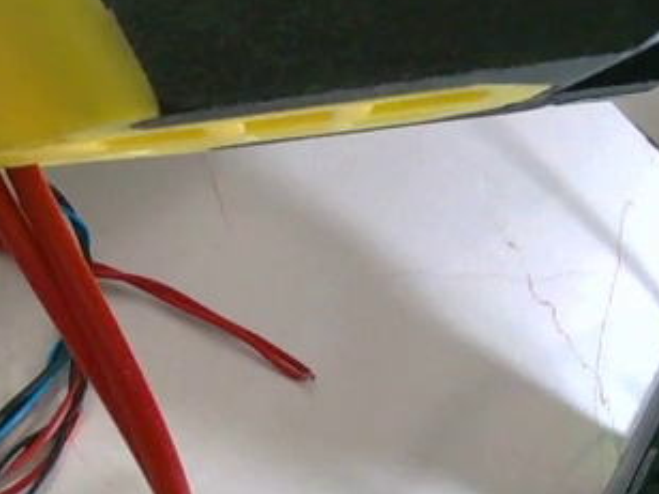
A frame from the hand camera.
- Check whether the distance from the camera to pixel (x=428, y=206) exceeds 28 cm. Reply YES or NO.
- YES.
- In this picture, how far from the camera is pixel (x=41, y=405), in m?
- 0.295 m.
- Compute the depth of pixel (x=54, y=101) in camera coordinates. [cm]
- 5.9 cm.
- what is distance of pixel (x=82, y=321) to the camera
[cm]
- 8.2 cm.
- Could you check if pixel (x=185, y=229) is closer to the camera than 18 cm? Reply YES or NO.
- NO.
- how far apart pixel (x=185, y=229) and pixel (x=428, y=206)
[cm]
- 14.6 cm.
